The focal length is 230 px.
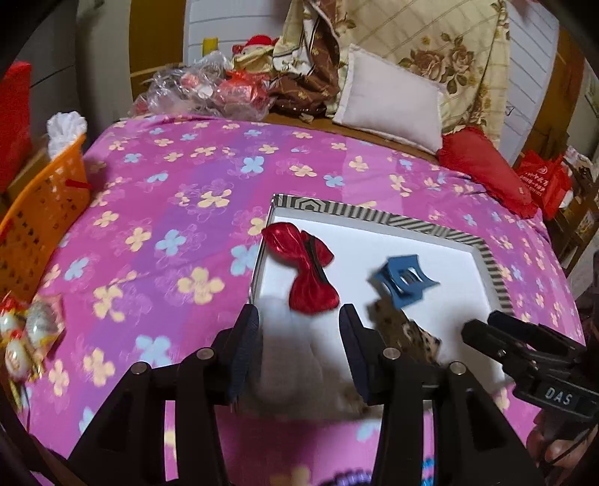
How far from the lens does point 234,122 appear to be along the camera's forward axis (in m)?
0.492

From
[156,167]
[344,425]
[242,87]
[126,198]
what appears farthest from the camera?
[242,87]

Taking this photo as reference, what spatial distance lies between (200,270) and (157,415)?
0.612ft

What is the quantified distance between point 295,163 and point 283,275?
0.758ft

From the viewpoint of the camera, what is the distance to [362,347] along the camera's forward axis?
0.269ft

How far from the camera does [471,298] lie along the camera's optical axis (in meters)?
0.249

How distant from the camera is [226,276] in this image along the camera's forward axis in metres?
0.228

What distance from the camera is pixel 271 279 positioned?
0.230 metres

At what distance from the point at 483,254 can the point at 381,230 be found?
0.600 ft

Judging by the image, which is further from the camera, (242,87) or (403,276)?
(242,87)

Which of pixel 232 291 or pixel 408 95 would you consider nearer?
pixel 232 291

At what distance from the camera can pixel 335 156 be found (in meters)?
0.425

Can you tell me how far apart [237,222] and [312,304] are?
0.502ft

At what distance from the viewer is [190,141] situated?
407mm

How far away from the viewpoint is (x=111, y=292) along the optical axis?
18.2 cm

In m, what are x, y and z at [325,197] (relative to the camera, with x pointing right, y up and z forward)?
(0.038, 0.078, 0.333)

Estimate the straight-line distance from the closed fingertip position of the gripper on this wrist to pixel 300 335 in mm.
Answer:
44

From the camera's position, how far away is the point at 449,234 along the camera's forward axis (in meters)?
0.282

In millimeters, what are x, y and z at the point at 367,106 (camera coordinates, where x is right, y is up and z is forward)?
(217, 466, 615)

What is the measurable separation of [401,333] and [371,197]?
0.226 meters

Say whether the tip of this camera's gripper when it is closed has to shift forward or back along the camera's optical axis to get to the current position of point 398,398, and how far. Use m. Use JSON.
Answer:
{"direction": "back", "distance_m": 0.076}

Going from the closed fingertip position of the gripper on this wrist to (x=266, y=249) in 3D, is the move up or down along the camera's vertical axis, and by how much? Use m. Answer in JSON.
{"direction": "up", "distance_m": 0.036}

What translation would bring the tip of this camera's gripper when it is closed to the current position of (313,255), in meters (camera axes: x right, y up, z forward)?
(0.013, 0.030, 0.086)

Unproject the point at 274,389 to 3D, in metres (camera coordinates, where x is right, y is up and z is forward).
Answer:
(-0.017, -0.095, 0.136)

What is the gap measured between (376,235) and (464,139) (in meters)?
0.679

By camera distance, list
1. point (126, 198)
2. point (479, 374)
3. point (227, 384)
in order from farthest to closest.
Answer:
1. point (126, 198)
2. point (479, 374)
3. point (227, 384)

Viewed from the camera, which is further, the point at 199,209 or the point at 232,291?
the point at 199,209
